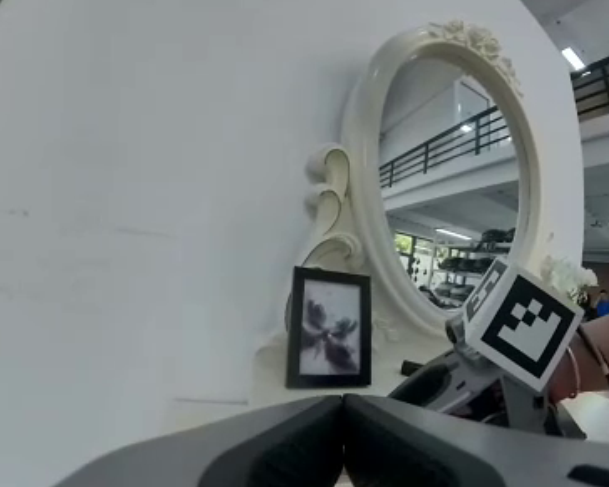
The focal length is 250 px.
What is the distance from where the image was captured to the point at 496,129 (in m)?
0.510

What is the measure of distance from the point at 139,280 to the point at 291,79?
1.339ft

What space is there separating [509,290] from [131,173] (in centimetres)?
49.6

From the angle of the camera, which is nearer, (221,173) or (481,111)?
(221,173)

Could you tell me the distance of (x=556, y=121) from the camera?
0.550 metres

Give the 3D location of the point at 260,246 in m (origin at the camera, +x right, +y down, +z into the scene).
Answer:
(-0.070, 0.005, 0.402)

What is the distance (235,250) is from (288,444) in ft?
1.152

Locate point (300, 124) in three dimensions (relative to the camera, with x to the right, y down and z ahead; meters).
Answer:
(-0.010, -0.197, 0.407)

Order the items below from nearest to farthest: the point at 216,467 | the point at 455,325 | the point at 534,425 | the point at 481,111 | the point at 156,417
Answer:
the point at 216,467 < the point at 534,425 < the point at 455,325 < the point at 156,417 < the point at 481,111

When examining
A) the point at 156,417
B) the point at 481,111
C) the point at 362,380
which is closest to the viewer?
the point at 362,380

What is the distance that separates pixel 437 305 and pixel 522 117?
0.551 meters

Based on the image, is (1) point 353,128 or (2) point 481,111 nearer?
(1) point 353,128

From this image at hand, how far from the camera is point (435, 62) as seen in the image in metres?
0.460

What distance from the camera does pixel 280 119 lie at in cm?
40.3

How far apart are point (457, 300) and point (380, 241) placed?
0.237m

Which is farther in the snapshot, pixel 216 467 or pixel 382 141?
pixel 382 141

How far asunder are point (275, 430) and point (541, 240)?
73.2 centimetres

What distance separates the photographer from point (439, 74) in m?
0.462

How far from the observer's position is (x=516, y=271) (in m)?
0.133

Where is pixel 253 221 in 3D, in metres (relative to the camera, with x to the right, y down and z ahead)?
(-0.080, -0.035, 0.401)

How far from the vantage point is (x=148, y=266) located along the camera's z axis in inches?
14.72

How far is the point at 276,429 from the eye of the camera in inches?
2.73

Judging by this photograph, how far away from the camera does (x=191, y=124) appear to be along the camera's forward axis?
38.4 cm
